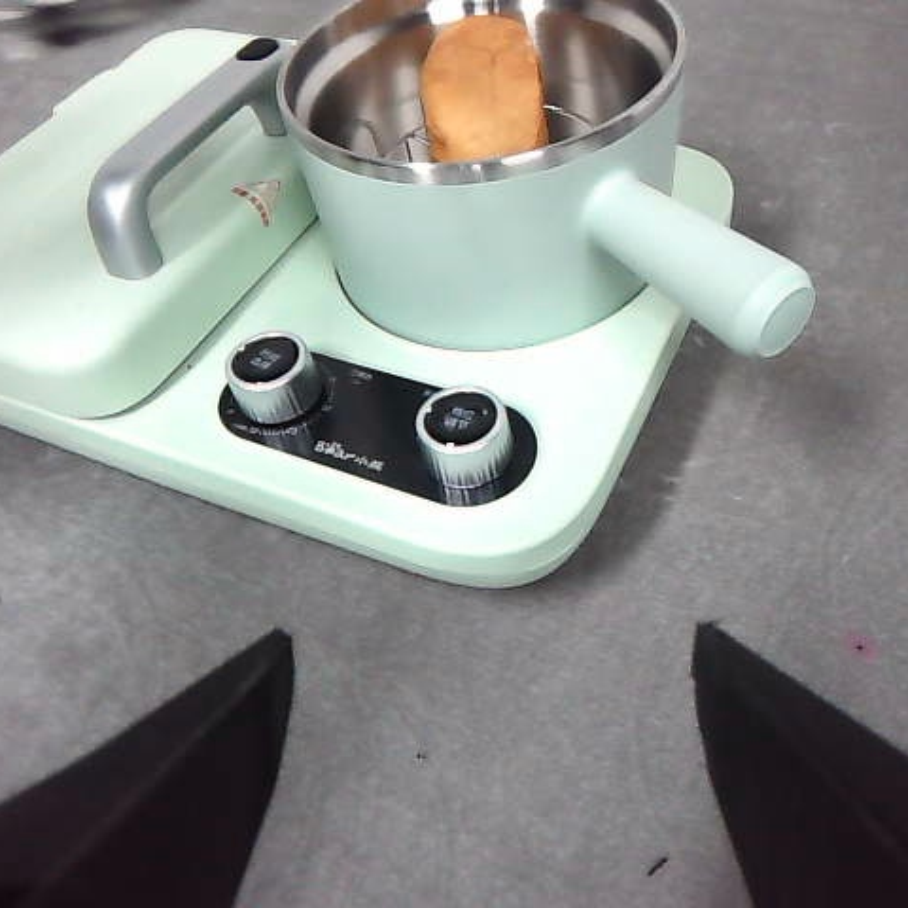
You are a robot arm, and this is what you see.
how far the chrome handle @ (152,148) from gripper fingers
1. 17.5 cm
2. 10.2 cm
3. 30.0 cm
3. 30.0 cm
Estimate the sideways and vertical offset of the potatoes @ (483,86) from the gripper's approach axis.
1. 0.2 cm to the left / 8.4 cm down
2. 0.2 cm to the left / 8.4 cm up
2. 0.2 cm to the left / 8.4 cm up
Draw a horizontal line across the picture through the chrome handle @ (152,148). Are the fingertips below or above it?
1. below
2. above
1. below
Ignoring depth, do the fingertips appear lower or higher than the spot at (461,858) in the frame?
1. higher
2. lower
1. higher
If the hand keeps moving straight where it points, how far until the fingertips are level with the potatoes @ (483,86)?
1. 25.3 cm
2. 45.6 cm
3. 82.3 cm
1. 25.3 cm
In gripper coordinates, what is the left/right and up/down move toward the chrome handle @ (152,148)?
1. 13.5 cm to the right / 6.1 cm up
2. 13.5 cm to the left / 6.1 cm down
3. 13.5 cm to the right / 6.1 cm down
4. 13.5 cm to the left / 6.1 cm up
4. 13.5 cm to the left / 6.1 cm up
